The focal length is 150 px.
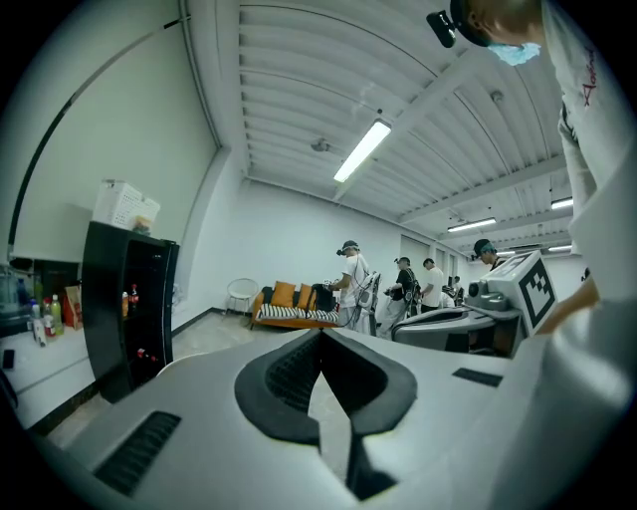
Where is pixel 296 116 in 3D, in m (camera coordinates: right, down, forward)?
(-0.307, -1.757, 1.534)

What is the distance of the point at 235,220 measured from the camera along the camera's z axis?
2.706 m

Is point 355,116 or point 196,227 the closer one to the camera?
point 355,116

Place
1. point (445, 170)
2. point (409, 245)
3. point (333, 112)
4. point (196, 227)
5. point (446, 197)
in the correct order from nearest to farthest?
point (333, 112)
point (196, 227)
point (445, 170)
point (446, 197)
point (409, 245)

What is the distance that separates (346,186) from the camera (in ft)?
8.547

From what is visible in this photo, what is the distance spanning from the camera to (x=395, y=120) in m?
1.304

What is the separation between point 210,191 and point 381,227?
11.982ft

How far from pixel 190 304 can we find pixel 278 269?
5.316 ft

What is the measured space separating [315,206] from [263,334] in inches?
104.44

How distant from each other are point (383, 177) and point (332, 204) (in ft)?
4.183

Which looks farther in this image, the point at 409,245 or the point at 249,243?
the point at 409,245

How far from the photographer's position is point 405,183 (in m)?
2.444

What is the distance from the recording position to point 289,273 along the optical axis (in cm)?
291.9

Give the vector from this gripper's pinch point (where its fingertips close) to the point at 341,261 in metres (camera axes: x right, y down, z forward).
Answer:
(0.474, 0.158, 3.141)

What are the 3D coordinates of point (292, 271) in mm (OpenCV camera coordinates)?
(-553, 391, 2940)

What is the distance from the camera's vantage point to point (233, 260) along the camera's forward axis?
8.612 feet

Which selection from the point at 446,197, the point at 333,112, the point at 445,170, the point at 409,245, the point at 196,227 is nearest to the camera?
the point at 333,112

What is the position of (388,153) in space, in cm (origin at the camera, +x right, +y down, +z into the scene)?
(102.6, -146.4, 189.3)

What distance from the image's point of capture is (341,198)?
3.263 metres

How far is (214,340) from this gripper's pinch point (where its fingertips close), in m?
2.148

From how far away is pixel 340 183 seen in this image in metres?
2.881

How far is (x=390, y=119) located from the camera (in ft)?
4.354

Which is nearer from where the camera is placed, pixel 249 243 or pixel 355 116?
pixel 355 116

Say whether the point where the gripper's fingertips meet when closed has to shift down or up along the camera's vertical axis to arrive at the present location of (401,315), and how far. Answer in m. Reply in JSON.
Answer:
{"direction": "down", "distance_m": 1.010}

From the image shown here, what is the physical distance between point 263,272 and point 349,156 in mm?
2432

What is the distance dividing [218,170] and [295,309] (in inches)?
98.15

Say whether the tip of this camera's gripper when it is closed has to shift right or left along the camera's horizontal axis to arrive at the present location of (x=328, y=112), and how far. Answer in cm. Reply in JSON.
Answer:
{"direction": "right", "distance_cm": 10.2}
